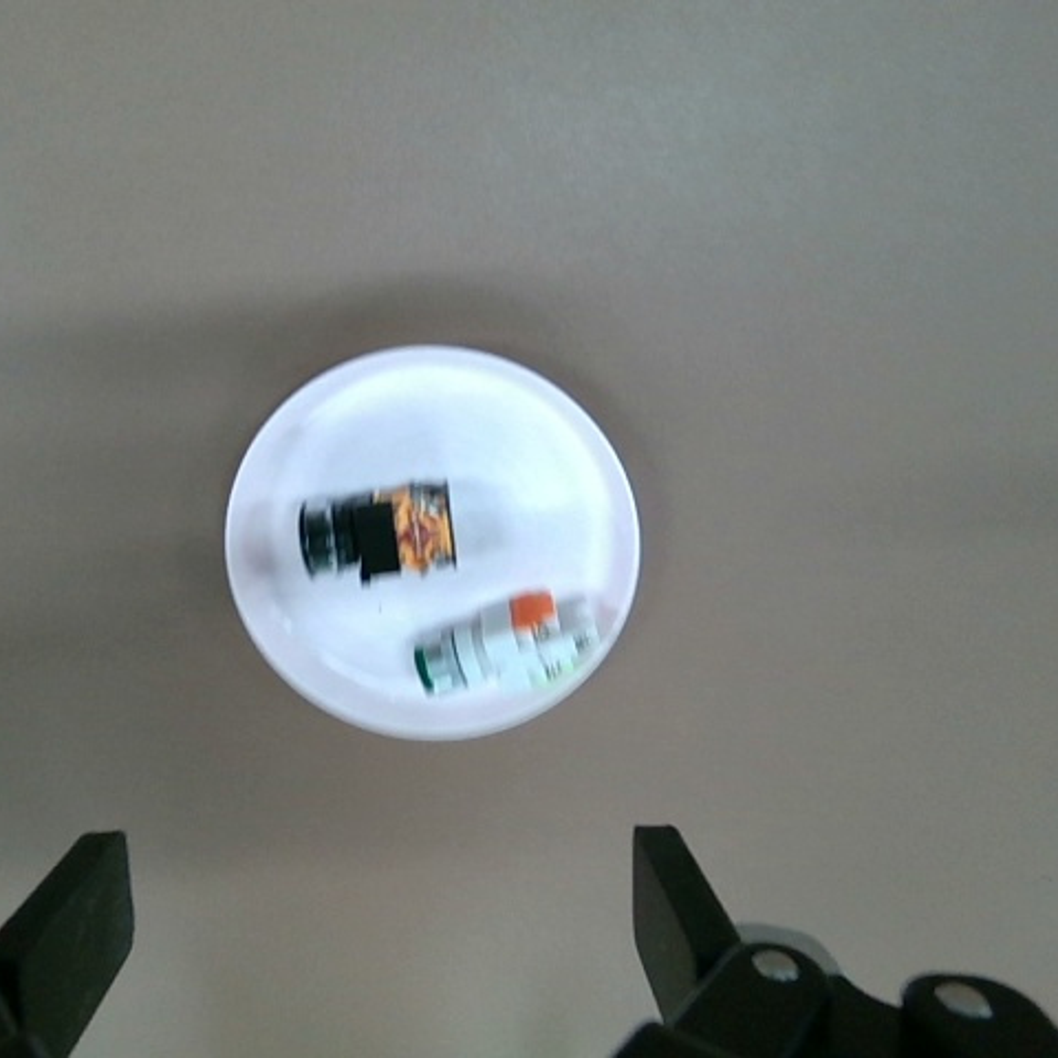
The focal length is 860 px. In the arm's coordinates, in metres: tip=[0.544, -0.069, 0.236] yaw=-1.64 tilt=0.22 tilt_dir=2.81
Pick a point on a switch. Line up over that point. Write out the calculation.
Switch: pixel (373, 532)
Spot straight below the gripper: (434, 510)
Offset right in the image ≈ -0.025 m
Offset up in the image ≈ -0.009 m
Image right, in the arm's axes = (cos(yaw), sin(yaw)) = (cos(-1.64), sin(-1.64)) = (-0.069, -0.998)
Image up, in the arm's axes = (-sin(yaw), cos(yaw)) = (0.998, -0.069)
Move = offset right × image right + offset up × image up = -0.025 × (-0.069, -0.998) + (-0.009) × (0.998, -0.069) = (-0.007, 0.026) m
Target = tip + move = (0.544, -0.069) + (-0.007, 0.026) = (0.537, -0.043) m
Distance to move = √((-0.007)² + 0.026²) = 0.027 m
Lined up to begin with (within 0.02 m)? 0.027 ≥ 0.02, so no
